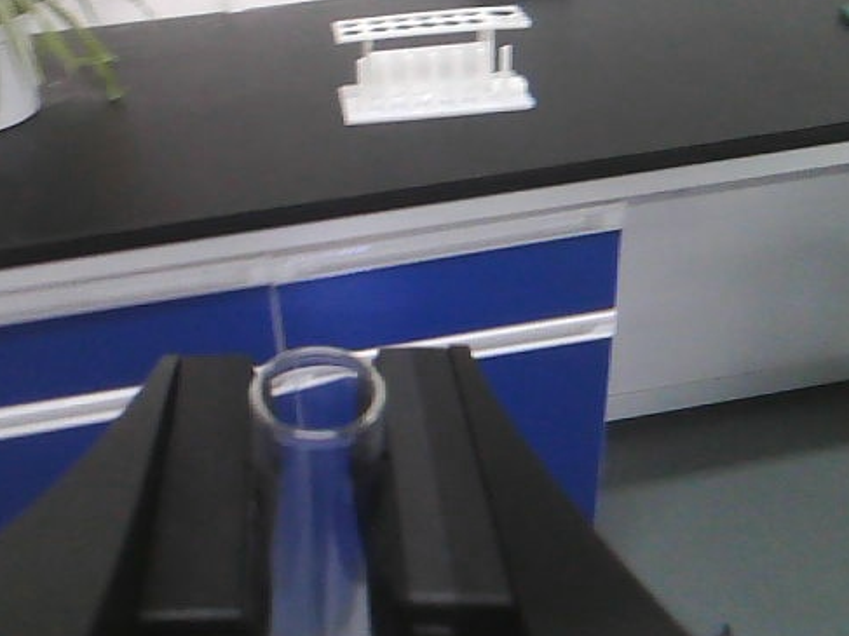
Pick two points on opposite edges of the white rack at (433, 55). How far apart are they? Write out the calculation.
Actual span ≈ 12.4 cm
Endpoints: (430, 11), (439, 115)
Span in the image = sqrt((439 - 430)^2 + (115 - 11)^2) = 104 px
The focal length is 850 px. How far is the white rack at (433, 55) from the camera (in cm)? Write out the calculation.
Depth = focal length * actual span / span in the image = 850 * 12.4 / 104 = 101.3 cm
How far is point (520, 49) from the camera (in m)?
1.159
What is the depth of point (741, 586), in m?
1.270
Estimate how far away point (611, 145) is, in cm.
88.0
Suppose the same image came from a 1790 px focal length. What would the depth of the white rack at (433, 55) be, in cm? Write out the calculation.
Depth = focal length * actual span / span in the image = 1790 * 12.4 / 104 = 213.4 cm
